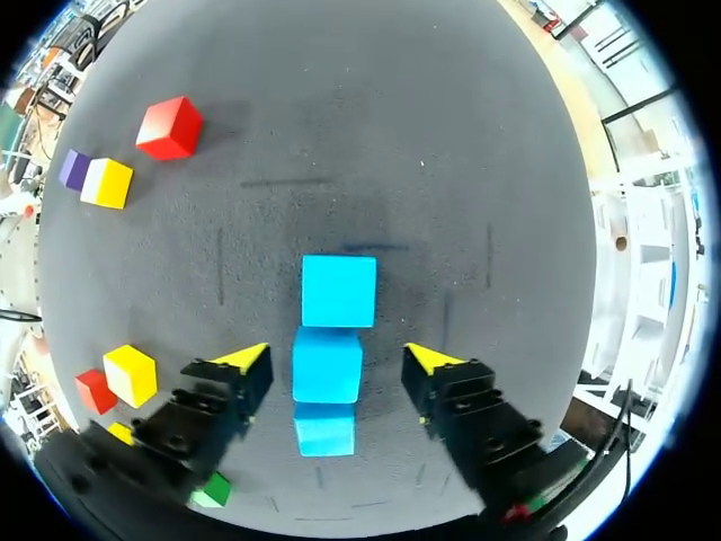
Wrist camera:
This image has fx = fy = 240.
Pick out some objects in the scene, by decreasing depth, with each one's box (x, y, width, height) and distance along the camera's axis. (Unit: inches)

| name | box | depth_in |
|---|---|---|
| blue cube | [294, 402, 61, 56] | 3.8 |
| blue cube | [302, 255, 74, 73] | 3.8 |
| blue cube | [293, 327, 70, 76] | 3.8 |
| red cube | [136, 96, 67, 65] | 3.5 |

